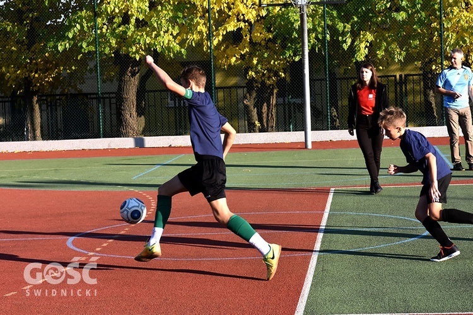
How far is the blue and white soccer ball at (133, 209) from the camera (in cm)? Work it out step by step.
Endpoints: (119, 210), (146, 210)
Actual span ≈ 27.4 cm
Span in pixels = 146 − 119 = 27 px
Focal length ≈ 760 px
Depth = focal length × actual span ÷ span in pixels = 760 × 27.4 ÷ 27 = 771.3 cm
